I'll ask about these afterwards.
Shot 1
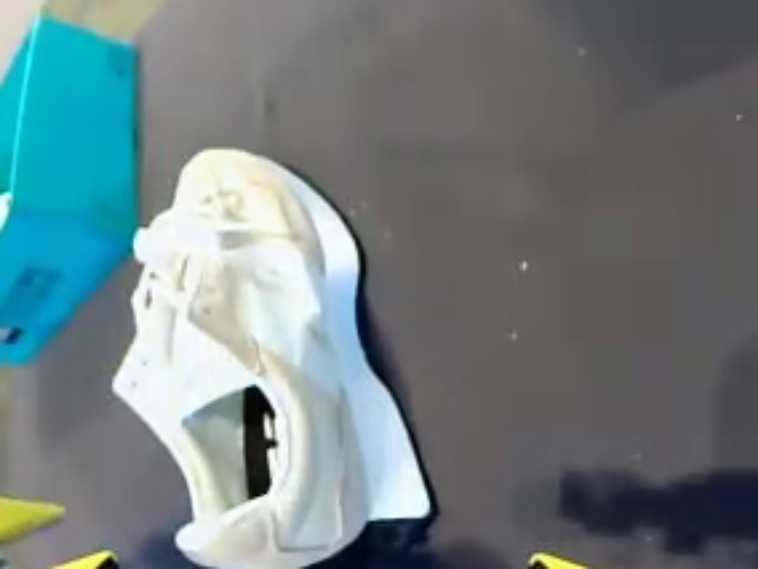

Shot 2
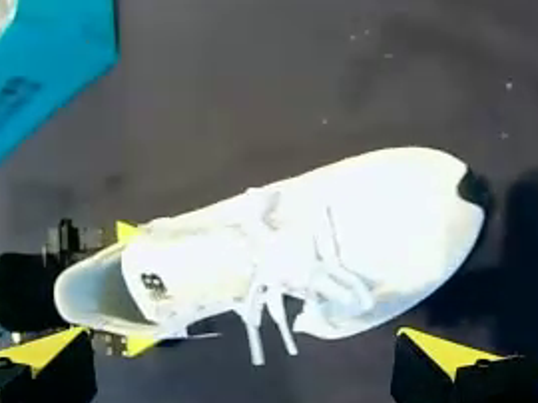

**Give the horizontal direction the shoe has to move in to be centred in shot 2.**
left

